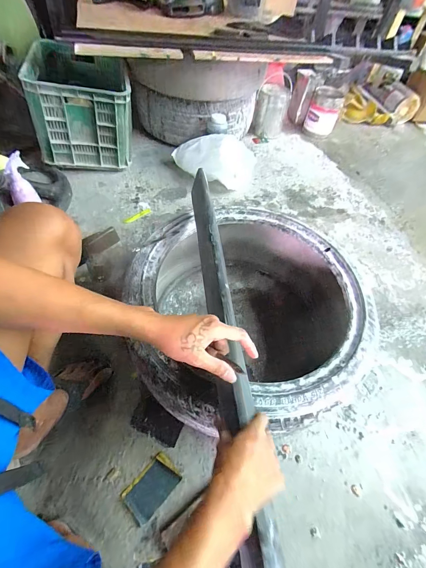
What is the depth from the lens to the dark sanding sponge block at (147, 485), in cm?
61.3
